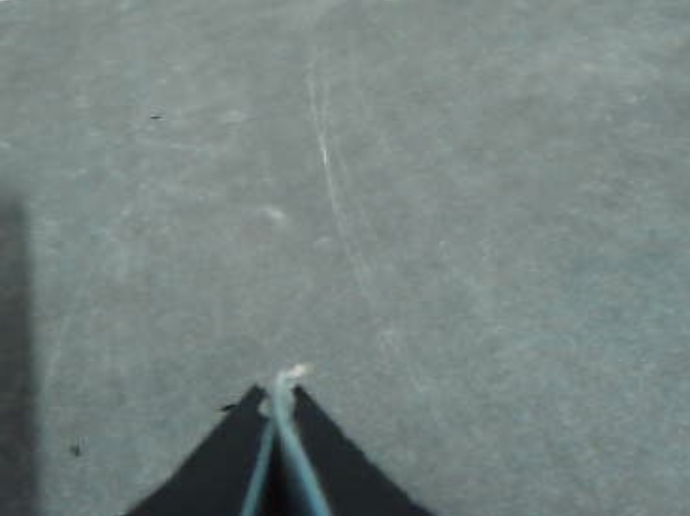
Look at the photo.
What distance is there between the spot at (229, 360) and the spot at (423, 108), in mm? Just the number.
211

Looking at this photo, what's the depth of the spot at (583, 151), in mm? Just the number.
413

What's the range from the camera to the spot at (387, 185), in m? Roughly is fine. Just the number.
0.40

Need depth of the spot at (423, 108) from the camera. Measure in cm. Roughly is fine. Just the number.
46

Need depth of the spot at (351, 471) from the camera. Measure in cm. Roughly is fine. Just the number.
10

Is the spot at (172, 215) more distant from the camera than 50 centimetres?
Nope

